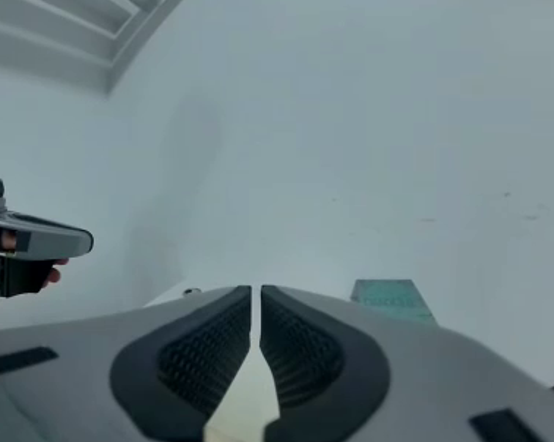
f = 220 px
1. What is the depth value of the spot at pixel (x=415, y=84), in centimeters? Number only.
53.1
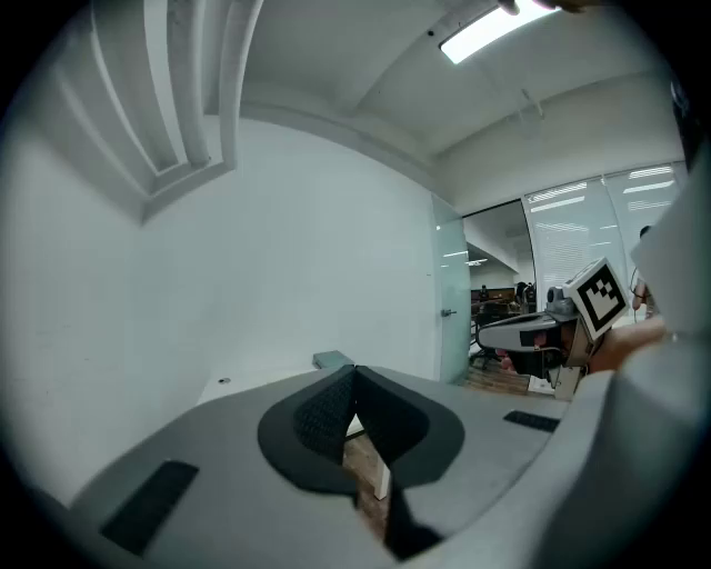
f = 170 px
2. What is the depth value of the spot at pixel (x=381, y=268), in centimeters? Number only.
139.8
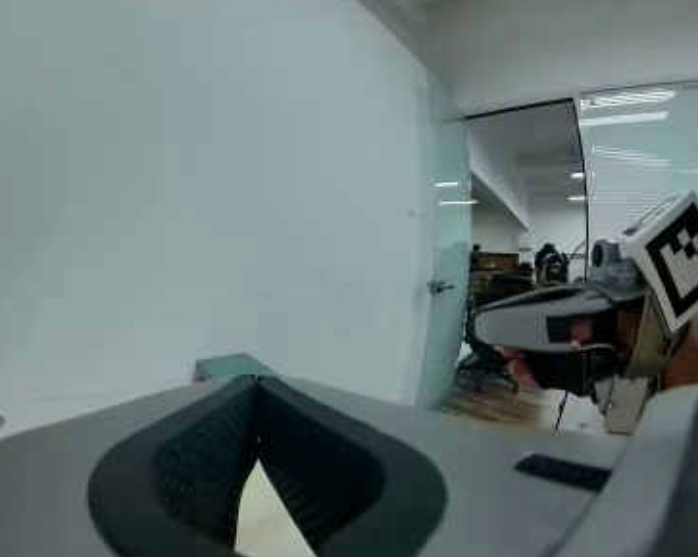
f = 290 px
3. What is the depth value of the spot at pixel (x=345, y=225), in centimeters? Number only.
124.3
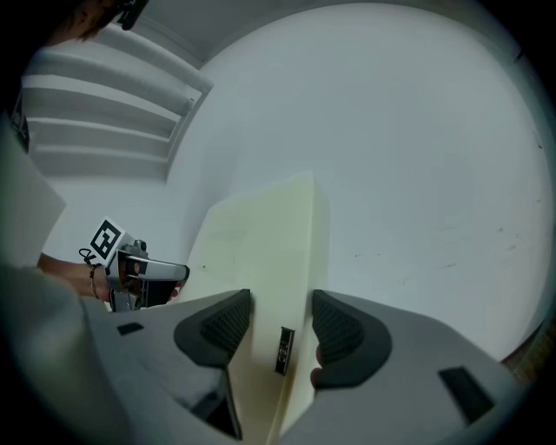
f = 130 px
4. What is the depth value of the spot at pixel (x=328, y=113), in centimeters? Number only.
30.6
